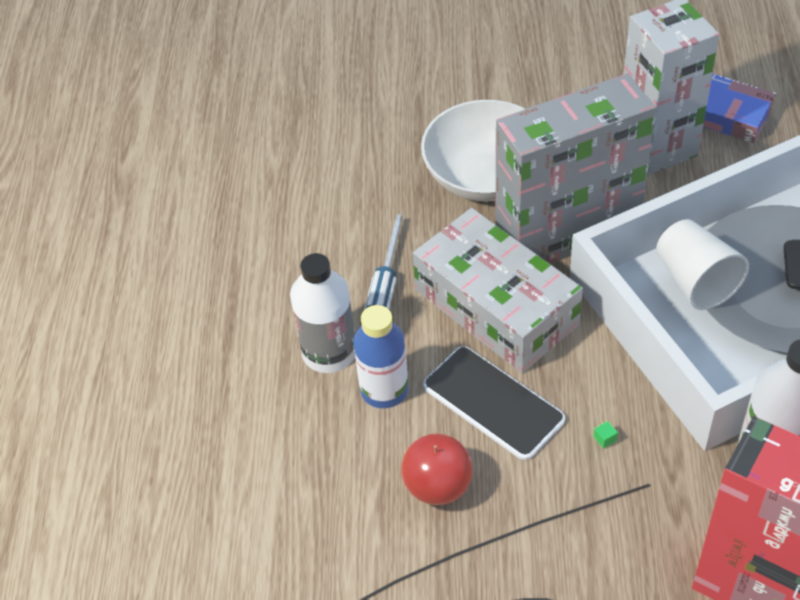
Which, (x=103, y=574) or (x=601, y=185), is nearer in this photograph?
(x=103, y=574)

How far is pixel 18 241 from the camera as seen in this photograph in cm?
155.4

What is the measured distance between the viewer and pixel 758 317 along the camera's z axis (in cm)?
141.7

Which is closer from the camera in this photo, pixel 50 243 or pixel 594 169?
pixel 594 169

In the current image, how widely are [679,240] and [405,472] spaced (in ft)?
1.288

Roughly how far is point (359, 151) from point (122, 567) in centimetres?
60.0

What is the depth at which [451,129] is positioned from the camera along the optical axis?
1.590m

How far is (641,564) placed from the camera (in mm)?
1253

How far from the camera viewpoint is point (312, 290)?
4.334ft

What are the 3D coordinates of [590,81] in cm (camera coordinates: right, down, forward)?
(24.4, -28.0, 167.0)

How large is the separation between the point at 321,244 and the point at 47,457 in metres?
0.394

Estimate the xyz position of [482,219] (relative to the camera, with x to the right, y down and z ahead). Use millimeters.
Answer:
(91, -89, 1447)

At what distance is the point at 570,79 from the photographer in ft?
5.492

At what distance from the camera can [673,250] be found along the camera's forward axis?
1.396m

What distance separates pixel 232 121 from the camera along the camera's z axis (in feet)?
5.447

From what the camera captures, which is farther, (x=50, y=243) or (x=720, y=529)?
(x=50, y=243)

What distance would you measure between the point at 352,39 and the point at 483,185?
323 millimetres
